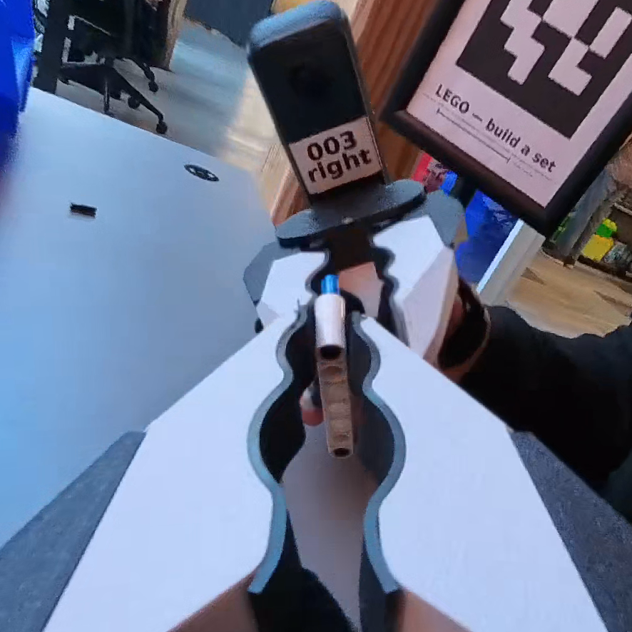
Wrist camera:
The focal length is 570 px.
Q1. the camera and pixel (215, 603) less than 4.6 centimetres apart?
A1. No

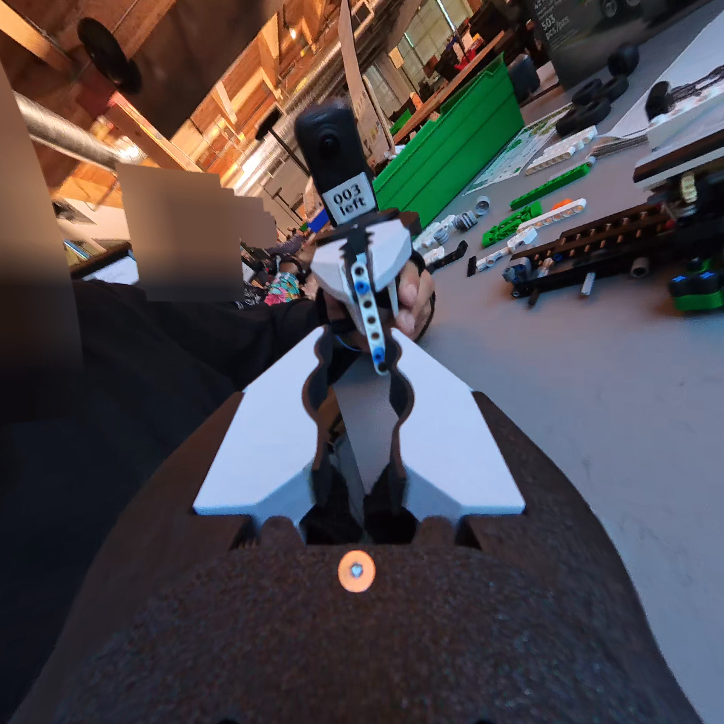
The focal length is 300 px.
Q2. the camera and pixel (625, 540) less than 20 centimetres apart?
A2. Yes

